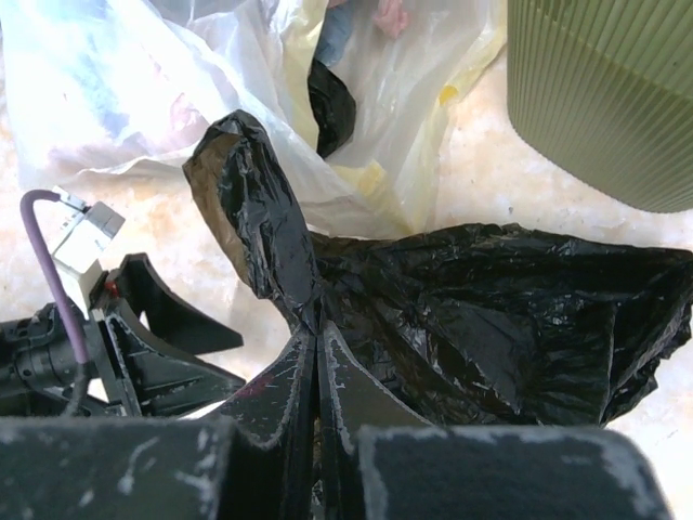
Tell me the distance between the camera and pixel 450,355. Give it in mm. Use a full sentence. -> The estimated depth of pixel 450,355 from the camera is 385 mm.
What is the Euclidean distance between pixel 643,182 and pixel 379,408 in mm? Use a full sentence. -> Pixel 379,408 lies at a distance from pixel 643,182 of about 351 mm.
So how far away from us is pixel 643,182 in this picture in mm? Use a full sentence. -> From the lens, pixel 643,182 is about 349 mm away.
